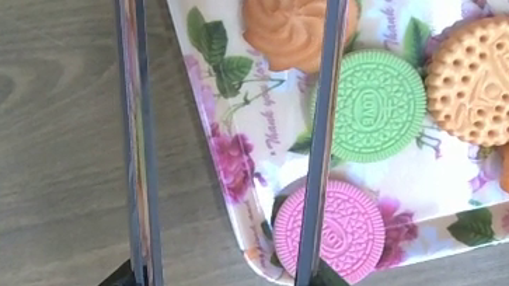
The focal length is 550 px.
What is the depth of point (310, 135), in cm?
22.2
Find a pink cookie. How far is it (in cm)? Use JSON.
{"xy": [352, 247], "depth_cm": 22.1}
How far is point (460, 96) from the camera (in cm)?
20.4
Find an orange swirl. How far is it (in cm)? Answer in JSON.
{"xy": [283, 10], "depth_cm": 19.4}
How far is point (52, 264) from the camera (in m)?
0.250
